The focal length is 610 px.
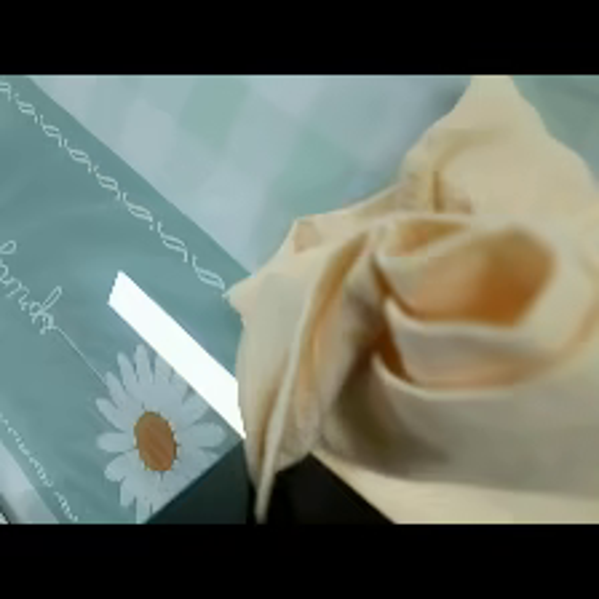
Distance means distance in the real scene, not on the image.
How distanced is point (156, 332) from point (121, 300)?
0.132ft

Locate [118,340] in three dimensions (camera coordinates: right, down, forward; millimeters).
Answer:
(-100, 6, 433)

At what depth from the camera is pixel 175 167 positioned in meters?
0.380

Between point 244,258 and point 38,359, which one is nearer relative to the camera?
point 244,258

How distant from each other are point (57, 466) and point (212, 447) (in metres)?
0.181

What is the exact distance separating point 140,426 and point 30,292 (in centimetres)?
15.8

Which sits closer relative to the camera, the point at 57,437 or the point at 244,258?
the point at 244,258

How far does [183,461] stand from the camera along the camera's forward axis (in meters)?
0.403

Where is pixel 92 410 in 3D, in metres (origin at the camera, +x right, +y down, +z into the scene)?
(-0.126, 0.058, 0.460)

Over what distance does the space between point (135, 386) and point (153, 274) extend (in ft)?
0.267

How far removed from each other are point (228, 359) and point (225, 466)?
205 mm

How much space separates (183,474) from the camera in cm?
40.2

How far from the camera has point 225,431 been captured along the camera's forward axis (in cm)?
37.7

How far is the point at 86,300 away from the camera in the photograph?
452 millimetres

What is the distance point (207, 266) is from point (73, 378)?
0.167 meters

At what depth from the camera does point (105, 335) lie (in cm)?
44.2

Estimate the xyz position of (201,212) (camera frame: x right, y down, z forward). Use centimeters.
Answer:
(-3.5, -7.3, 37.1)

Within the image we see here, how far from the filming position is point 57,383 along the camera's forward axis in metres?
0.486

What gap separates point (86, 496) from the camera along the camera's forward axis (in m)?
0.475

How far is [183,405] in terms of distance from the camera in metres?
0.399
